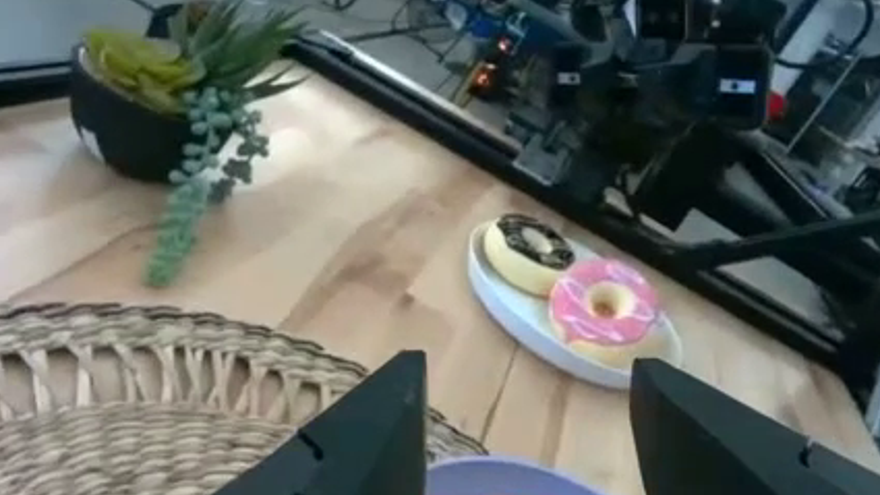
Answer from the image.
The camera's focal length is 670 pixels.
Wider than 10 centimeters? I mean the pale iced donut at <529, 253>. No.
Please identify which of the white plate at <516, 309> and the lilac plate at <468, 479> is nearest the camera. The lilac plate.
